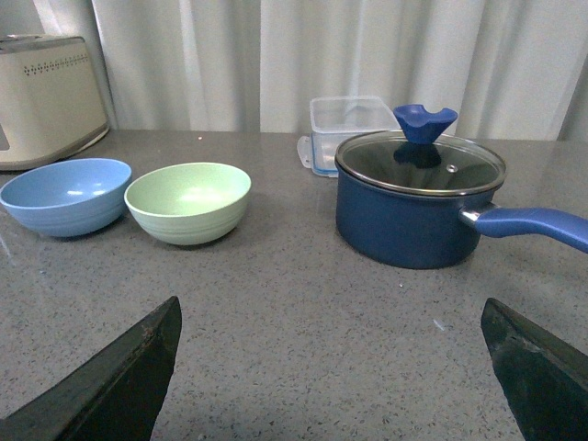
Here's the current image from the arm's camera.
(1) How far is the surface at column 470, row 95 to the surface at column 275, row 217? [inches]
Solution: Best guess: 20 in.
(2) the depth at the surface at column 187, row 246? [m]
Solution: Somewhere near 0.39 m.
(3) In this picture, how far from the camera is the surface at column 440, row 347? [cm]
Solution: The surface at column 440, row 347 sits about 27 cm away.
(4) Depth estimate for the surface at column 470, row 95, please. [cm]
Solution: The surface at column 470, row 95 sits about 70 cm away.
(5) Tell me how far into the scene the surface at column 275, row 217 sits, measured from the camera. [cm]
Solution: That's 45 cm.
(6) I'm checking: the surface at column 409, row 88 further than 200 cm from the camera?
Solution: No.
